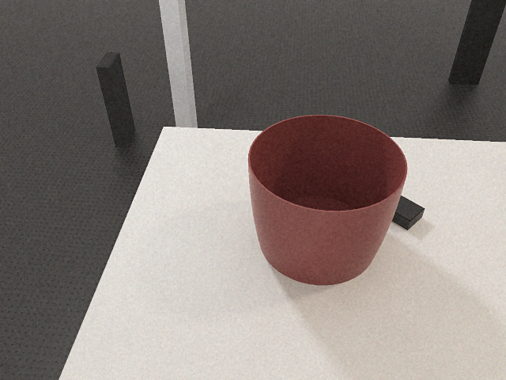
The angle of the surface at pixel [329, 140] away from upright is 3 degrees.
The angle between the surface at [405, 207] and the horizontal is 0 degrees.
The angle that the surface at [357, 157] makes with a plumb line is 4 degrees.
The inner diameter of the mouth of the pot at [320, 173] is 0.135 m.
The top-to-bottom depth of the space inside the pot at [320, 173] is 0.099 m.
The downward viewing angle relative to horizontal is 41 degrees.
